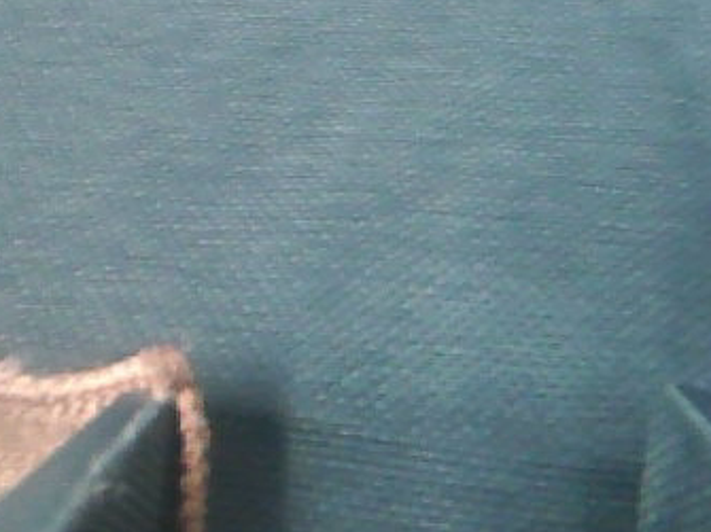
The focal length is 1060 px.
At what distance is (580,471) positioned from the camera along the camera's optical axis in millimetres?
132

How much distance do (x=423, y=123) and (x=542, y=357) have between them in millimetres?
44

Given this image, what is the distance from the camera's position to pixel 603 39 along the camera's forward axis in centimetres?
17.0

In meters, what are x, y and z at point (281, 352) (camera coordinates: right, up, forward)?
(-0.010, -0.012, 0.145)

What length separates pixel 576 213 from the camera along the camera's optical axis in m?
0.152

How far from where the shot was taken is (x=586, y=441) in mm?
134

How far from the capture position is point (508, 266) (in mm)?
149

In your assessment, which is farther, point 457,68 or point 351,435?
point 457,68

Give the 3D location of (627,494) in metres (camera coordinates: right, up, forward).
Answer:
(0.033, -0.028, 0.130)

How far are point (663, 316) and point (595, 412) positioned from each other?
17 mm

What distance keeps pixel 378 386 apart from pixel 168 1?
3.32 inches

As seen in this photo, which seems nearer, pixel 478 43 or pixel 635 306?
pixel 635 306

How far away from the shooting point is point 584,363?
139mm

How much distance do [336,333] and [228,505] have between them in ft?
0.086

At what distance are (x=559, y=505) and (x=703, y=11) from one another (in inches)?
3.50

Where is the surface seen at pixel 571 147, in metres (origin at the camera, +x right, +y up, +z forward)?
(0.033, 0.018, 0.159)

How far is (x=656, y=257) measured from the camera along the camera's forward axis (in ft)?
0.482

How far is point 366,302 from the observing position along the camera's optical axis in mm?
147

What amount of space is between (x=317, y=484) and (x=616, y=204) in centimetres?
5.8

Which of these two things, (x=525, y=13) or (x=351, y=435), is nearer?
(x=351, y=435)

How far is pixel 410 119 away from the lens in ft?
0.541
